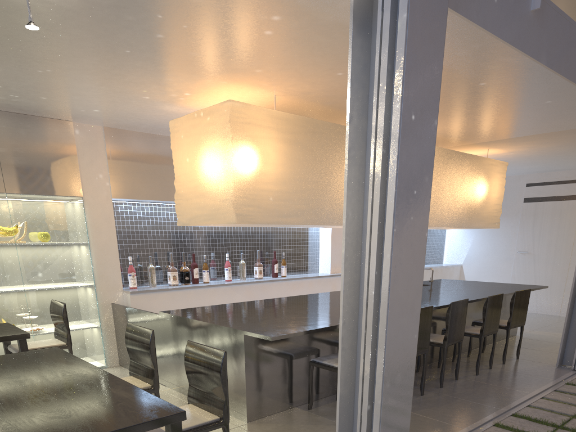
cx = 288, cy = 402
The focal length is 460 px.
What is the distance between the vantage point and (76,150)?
227 cm

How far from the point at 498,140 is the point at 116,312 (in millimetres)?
2413

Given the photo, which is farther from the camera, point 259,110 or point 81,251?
point 81,251

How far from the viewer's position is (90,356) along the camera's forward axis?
2.56m

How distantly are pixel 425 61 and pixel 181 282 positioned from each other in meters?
2.09

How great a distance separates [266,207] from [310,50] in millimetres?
578

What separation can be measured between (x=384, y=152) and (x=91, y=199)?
6.09ft

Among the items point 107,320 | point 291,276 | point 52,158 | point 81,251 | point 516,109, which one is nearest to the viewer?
point 516,109

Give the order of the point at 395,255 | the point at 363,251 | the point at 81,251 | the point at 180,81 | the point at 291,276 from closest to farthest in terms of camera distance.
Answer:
the point at 395,255
the point at 363,251
the point at 180,81
the point at 81,251
the point at 291,276

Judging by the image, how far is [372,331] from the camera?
3.93ft

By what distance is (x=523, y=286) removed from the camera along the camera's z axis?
322 centimetres

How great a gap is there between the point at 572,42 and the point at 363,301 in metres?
1.29

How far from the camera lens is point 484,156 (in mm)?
3236

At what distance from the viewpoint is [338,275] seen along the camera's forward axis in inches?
142

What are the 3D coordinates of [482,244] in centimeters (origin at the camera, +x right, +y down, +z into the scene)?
(195, -158, 464)

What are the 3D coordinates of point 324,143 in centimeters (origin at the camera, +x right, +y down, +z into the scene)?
(16, -112, 200)

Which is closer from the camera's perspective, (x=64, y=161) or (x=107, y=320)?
(x=64, y=161)

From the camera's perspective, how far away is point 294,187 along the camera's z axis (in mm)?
1951

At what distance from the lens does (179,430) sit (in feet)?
3.57

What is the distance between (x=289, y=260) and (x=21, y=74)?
2.16 m

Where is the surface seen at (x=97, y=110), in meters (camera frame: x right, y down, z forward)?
(-0.84, -1.28, 2.03)

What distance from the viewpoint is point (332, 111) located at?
2.06 meters

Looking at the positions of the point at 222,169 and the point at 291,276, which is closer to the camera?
the point at 222,169
